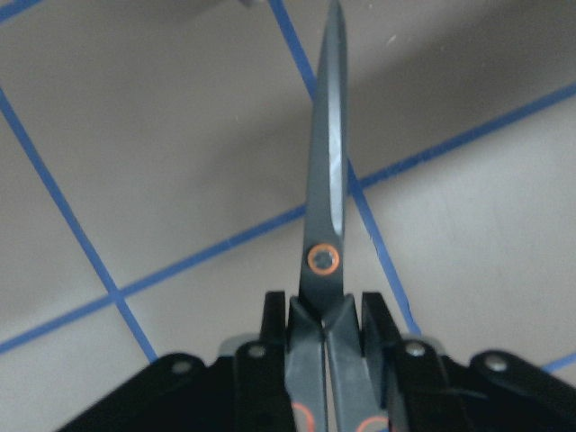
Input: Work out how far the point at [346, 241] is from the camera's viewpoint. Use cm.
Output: 36.5 centimeters
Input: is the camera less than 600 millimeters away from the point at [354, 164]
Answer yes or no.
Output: yes
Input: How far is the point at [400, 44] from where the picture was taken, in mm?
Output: 328 millimeters
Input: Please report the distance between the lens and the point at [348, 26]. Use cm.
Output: 32.5 centimeters
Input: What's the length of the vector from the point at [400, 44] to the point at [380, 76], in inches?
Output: 1.1 inches
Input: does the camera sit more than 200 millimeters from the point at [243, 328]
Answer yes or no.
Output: yes
